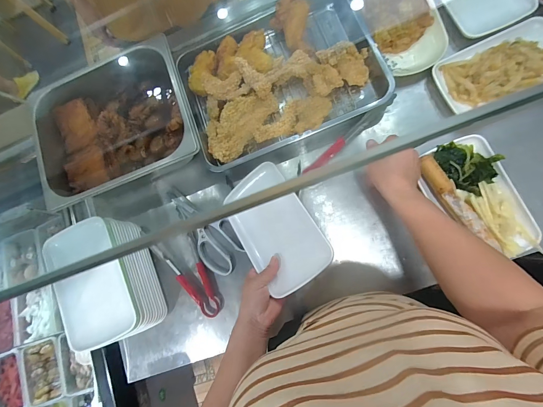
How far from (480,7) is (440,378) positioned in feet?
2.31

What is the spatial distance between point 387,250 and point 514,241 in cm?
19.4

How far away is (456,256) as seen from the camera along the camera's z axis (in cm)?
33.7

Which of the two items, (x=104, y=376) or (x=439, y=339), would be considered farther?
(x=104, y=376)

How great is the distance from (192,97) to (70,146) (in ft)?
0.93

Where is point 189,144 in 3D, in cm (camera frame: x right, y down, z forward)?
(-15.2, -10.7, 51.7)

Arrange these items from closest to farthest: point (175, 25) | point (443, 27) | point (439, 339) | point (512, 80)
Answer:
point (439, 339), point (512, 80), point (443, 27), point (175, 25)

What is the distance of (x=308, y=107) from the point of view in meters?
0.55

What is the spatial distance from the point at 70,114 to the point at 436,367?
763 millimetres

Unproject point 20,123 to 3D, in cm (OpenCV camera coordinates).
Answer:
(-87.9, -27.7, 98.0)

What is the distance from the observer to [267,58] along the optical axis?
0.57m

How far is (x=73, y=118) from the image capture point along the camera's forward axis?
61.7cm

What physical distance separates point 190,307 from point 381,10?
0.71 metres

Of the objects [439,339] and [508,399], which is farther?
[439,339]

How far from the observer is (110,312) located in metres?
0.52

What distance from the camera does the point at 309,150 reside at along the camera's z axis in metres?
0.56

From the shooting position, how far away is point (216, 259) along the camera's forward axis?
56.5 centimetres

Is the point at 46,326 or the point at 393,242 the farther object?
the point at 46,326

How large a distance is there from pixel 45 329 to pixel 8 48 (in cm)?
177.2

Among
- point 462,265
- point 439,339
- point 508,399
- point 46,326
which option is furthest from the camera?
point 46,326

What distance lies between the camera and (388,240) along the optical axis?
527 millimetres

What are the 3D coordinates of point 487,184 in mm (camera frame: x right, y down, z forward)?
(365, -32, 485)

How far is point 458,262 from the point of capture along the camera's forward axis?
0.33 metres
